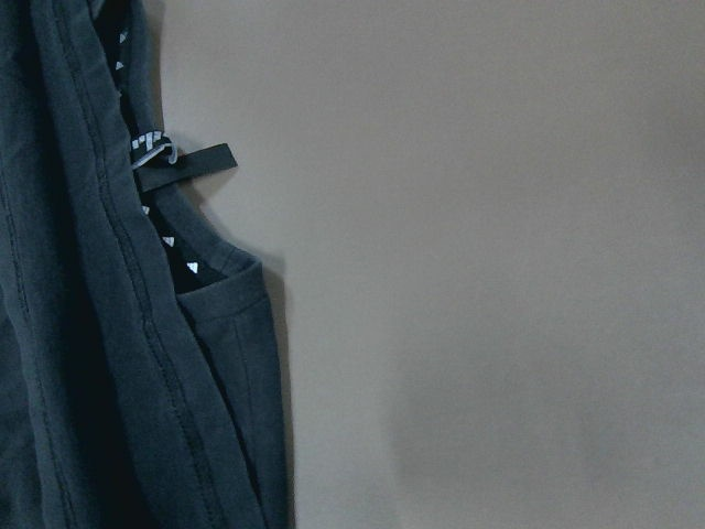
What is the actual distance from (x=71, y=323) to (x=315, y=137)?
0.485 feet

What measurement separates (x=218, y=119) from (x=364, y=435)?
0.18 metres

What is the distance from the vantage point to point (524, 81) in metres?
0.25

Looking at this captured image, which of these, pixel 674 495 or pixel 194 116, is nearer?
pixel 674 495

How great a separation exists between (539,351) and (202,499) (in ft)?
0.50

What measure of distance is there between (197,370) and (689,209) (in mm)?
225

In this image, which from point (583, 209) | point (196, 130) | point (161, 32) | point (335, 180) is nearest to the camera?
point (583, 209)

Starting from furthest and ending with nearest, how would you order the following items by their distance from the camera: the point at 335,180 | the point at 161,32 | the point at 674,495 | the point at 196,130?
the point at 161,32, the point at 196,130, the point at 335,180, the point at 674,495

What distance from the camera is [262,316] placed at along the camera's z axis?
230mm

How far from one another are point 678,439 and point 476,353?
0.267 feet

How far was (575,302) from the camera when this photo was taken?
0.22m

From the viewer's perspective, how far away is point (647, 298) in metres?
0.21

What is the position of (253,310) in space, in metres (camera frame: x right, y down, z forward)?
(-0.045, 0.021, 0.229)

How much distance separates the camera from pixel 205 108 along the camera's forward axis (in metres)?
0.28

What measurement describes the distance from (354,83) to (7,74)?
0.18 metres

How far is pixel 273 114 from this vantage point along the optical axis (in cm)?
27.2

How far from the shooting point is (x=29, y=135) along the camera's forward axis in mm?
262

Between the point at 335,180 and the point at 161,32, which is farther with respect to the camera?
the point at 161,32

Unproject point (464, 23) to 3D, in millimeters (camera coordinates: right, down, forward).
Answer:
(59, -127, 270)

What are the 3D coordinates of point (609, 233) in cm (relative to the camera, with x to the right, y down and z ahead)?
(11.3, -1.3, 22.4)

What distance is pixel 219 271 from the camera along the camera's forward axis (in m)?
0.24

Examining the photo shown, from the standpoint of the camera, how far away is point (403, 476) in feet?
0.68
